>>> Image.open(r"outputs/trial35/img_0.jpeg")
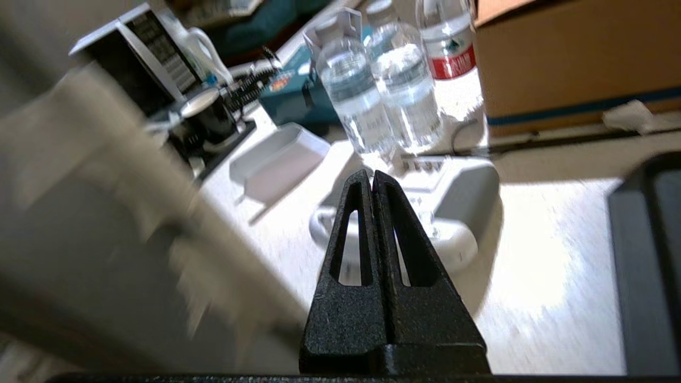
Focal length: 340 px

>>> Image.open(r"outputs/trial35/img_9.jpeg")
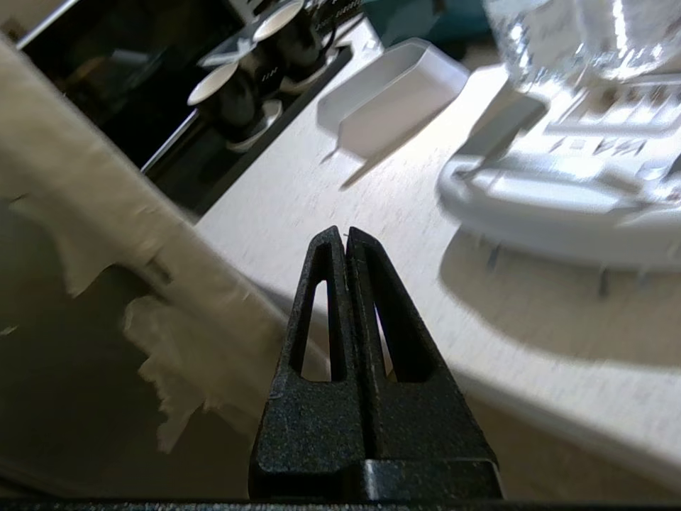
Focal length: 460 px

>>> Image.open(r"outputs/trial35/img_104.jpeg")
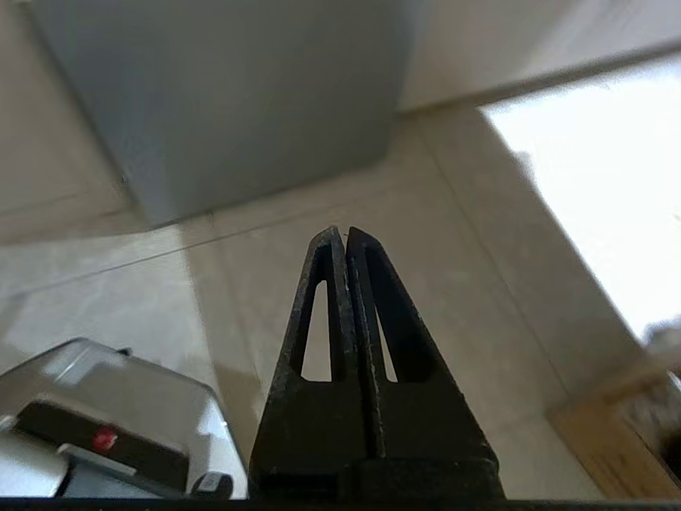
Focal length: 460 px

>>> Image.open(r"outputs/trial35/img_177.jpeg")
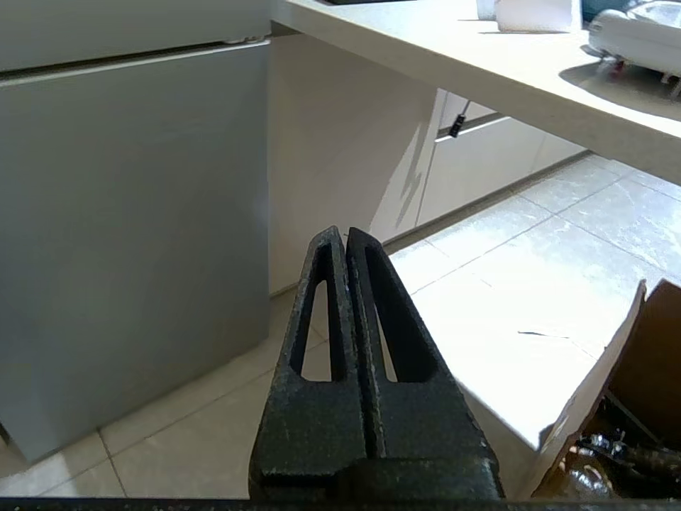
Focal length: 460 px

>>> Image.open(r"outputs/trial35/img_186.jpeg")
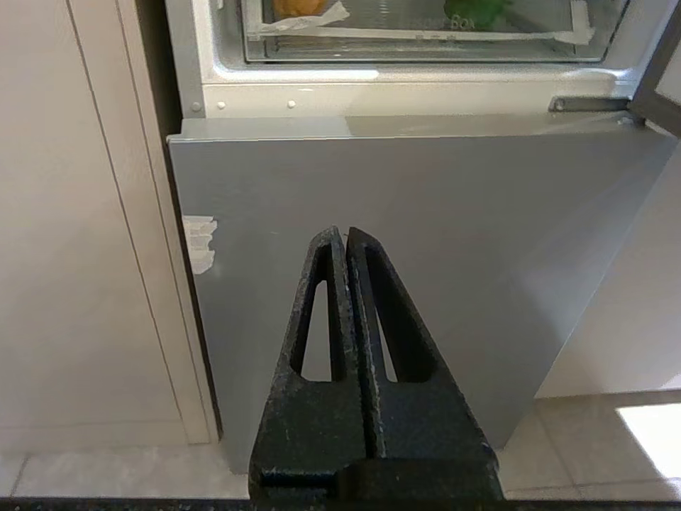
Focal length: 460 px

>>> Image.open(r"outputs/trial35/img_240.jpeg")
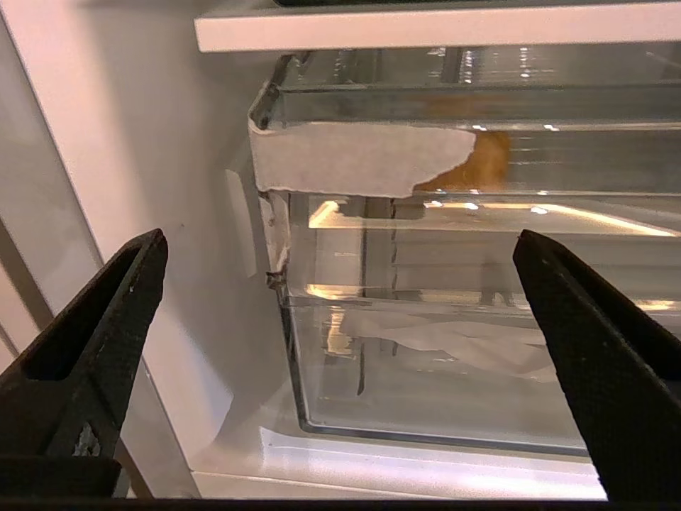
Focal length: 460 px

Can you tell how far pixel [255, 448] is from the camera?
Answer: About 19.3 cm from the camera.
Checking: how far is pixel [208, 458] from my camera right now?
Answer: Looks like 18.7 cm.
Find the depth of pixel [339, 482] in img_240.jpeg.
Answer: 19.0 cm.
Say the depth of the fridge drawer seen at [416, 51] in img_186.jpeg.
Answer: Maybe 53.3 cm.
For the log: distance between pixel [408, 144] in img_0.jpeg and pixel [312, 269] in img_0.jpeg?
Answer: Somewhere around 21.5 cm.
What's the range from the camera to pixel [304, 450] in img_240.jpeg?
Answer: Estimated at 19.4 cm.
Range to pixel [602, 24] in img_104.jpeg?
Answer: Its depth is about 107.8 cm.
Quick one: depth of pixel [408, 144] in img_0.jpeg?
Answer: It's 47.4 cm away.
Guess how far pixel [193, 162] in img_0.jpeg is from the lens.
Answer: The depth is 70.1 cm.
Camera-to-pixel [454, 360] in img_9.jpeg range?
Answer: Looks like 30.1 cm.
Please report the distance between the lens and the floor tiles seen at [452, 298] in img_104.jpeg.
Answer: 99.8 cm, roughly.
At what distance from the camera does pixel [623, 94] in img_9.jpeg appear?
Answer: I'd say 32.7 cm.
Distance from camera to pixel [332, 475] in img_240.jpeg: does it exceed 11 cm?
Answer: yes
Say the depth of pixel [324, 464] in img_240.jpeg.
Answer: Pixel [324, 464] in img_240.jpeg sits about 19.1 cm away.
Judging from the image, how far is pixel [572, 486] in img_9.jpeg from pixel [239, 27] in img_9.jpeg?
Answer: My estimate is 87.3 cm.
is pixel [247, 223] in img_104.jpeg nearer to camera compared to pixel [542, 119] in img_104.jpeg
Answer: yes
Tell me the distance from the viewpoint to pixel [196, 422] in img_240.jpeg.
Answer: Roughly 17.7 cm.
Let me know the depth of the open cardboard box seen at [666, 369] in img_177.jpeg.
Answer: Its depth is about 100.5 cm.
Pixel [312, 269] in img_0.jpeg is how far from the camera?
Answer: The depth is 39.4 cm.
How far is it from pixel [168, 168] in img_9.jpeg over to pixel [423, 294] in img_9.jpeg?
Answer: Close to 58.3 cm.
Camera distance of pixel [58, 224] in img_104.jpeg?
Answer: Pixel [58, 224] in img_104.jpeg sits about 99.3 cm away.
